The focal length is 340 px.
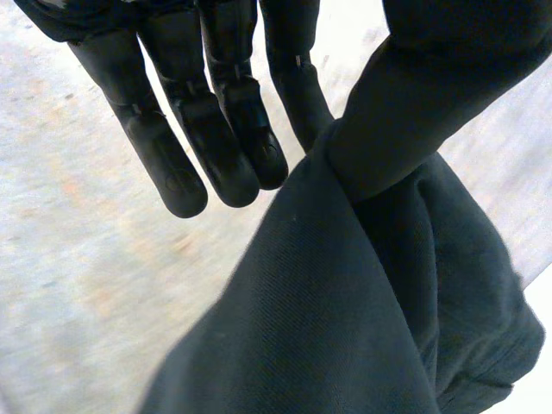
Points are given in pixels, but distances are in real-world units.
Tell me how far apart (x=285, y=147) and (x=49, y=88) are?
42.7 cm

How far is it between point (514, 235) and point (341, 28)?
1.740ft

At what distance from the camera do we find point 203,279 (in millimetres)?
538

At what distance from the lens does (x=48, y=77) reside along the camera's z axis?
595 mm

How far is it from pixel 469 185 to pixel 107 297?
0.66 metres

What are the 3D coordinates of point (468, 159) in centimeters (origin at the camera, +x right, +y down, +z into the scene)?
(37.5, -9.9, 65.6)

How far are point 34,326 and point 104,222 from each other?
17.8 centimetres

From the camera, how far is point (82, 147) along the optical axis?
1.868 ft

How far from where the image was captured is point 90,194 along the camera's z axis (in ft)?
1.81

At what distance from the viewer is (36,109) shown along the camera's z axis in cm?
57.7

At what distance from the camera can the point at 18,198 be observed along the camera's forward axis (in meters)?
0.54

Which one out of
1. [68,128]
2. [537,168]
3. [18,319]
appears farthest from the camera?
[537,168]

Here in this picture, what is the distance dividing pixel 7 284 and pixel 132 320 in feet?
0.63

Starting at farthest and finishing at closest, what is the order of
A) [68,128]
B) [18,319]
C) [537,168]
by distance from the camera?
[537,168]
[68,128]
[18,319]

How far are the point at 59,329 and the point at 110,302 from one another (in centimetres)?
7.8

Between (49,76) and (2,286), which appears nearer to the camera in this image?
(2,286)

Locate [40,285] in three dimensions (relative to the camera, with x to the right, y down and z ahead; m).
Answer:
(-0.357, 0.115, 0.506)

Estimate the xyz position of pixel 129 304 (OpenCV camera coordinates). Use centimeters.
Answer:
(-22.5, 14.4, 51.5)

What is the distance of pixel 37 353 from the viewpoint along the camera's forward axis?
48.3cm

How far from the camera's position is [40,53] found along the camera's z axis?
0.60 m

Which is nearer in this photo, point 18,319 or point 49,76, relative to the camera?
point 18,319

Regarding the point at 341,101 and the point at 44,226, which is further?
the point at 341,101

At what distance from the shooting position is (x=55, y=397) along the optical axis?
47.3cm
